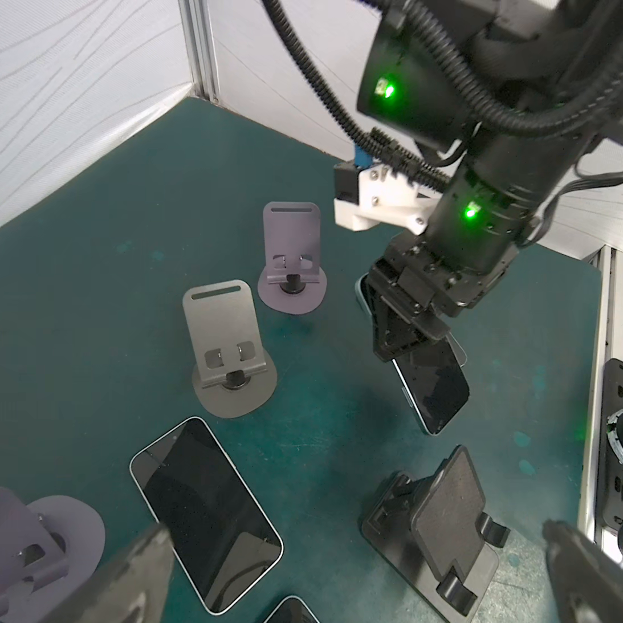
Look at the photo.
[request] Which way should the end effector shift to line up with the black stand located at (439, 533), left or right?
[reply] right
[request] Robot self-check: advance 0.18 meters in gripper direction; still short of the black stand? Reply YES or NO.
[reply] NO.
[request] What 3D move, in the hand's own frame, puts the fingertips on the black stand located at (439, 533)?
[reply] 0.055 meters right; 0.145 meters down; 0.112 meters forward.
